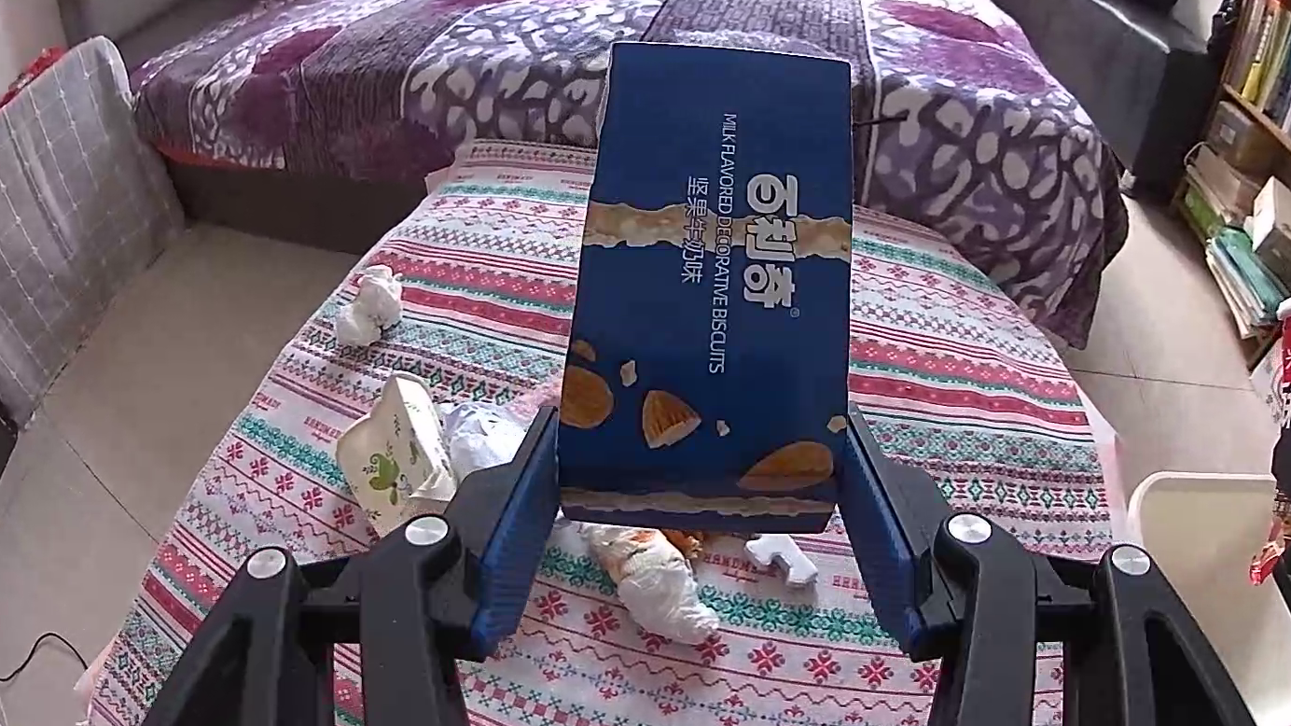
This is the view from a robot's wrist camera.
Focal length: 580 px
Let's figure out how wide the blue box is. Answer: The blue box: about 51 mm.
